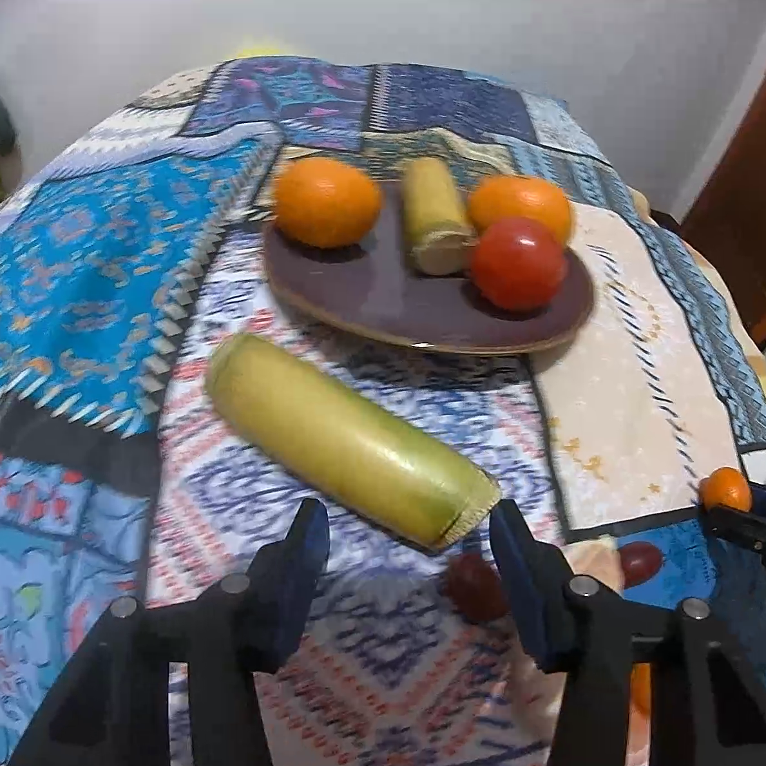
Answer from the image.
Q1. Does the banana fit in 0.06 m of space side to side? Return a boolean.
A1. True

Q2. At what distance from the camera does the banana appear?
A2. The depth of the banana is 0.129 m.

